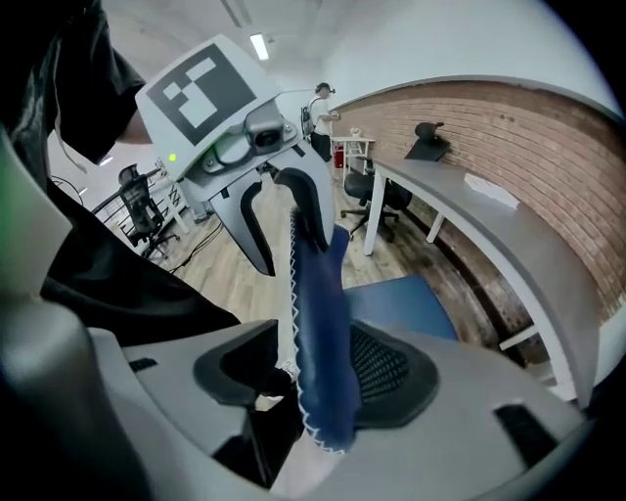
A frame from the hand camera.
- For this image, determine the depth of the spot at (x=385, y=133). Spell it out.
- one hundred fifty-one centimetres
- What's the camera's distance to the spot at (x=396, y=242)? Spell it out.
- one hundred twenty-five centimetres
- I'd like to know which is nearer the camera: the spot at (x=372, y=234) or the spot at (x=270, y=183).
- the spot at (x=372, y=234)
- what's the real distance the spot at (x=386, y=302) to the spot at (x=372, y=234)
Spell it out.
- sixty-six centimetres
- Q: distance between the spot at (x=415, y=304) and the spot at (x=426, y=324)? Spell it out.
- eight centimetres
